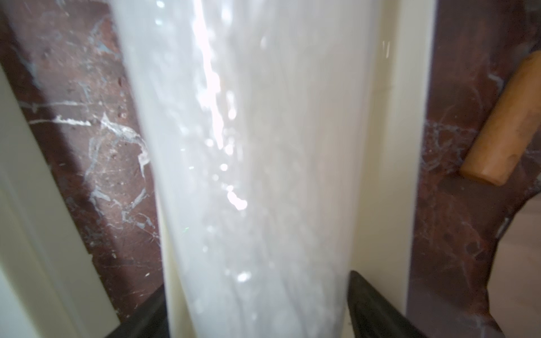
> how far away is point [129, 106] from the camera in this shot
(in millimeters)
111 mm
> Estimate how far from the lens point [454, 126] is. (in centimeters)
13.6 cm
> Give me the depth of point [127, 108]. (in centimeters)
11.1 cm
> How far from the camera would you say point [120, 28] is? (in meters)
0.104 m
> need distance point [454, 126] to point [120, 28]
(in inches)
8.7 in
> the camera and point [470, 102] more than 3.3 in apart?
yes
